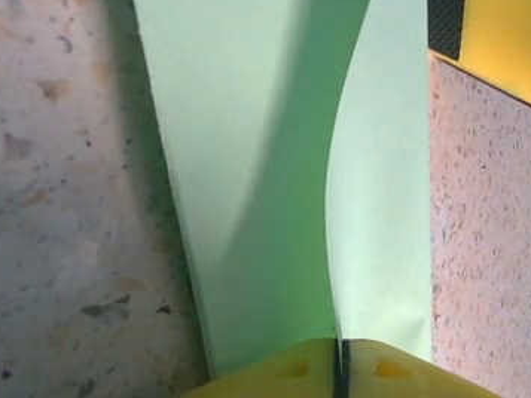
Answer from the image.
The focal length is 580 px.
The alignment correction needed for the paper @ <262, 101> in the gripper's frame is 1 cm to the left and 4 cm up.
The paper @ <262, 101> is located 5 cm from the end effector's fingertips.
